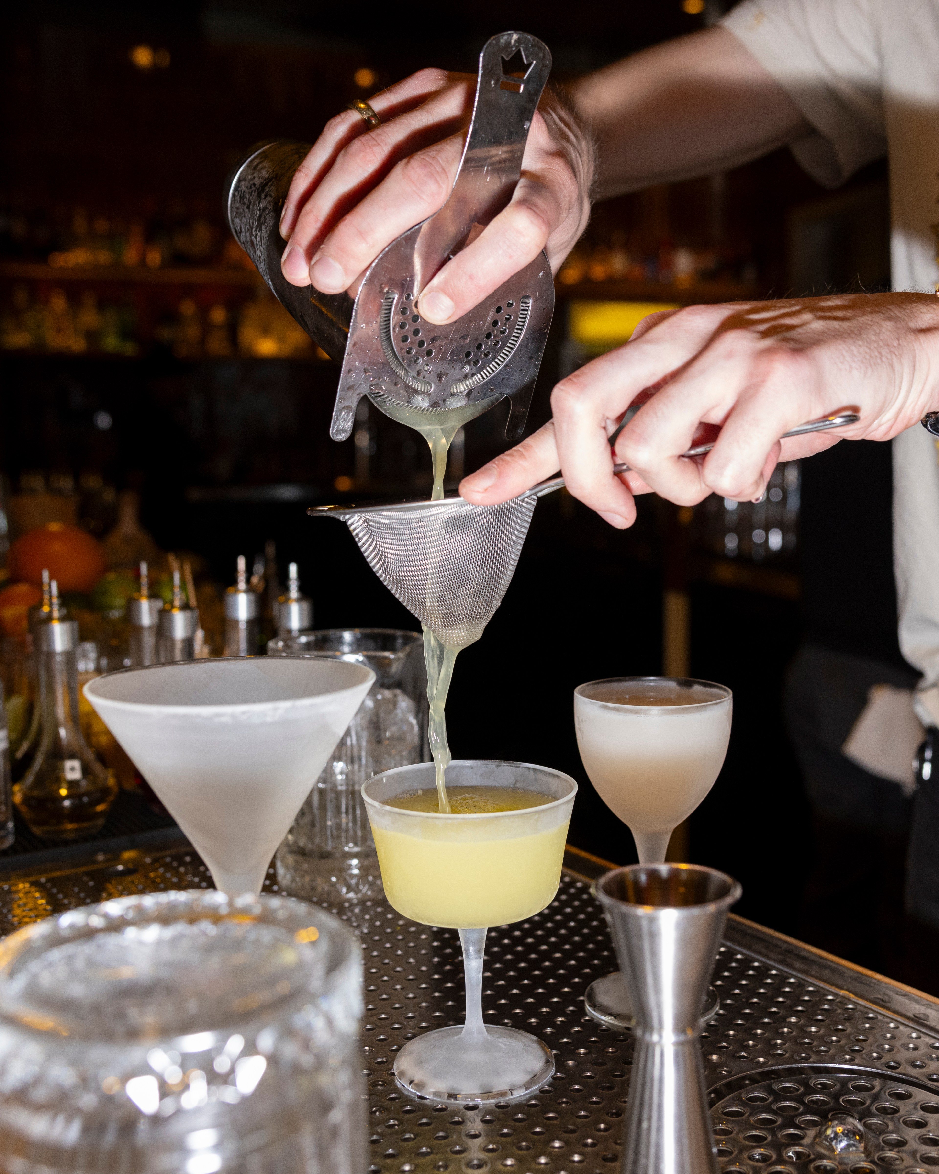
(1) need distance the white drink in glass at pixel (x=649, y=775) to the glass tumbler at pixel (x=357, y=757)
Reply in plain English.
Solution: The glass tumbler at pixel (x=357, y=757) lies at a distance from the white drink in glass at pixel (x=649, y=775) of about 6.9 in.
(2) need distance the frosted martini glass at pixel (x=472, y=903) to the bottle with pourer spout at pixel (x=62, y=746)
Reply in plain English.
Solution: The bottle with pourer spout at pixel (x=62, y=746) lies at a distance from the frosted martini glass at pixel (x=472, y=903) of about 14.0 in.
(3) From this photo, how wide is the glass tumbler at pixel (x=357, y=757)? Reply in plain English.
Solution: The glass tumbler at pixel (x=357, y=757) is approximately 3.8 in in width.
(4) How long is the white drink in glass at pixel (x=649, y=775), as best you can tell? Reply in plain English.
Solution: The longest visible dimension of the white drink in glass at pixel (x=649, y=775) is 6.3 in.
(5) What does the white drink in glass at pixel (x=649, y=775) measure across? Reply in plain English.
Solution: Edge to edge, the white drink in glass at pixel (x=649, y=775) spans 2.3 in.
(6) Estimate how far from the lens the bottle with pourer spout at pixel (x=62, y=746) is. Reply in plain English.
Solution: The distance from the camera to the bottle with pourer spout at pixel (x=62, y=746) is 39.3 in.
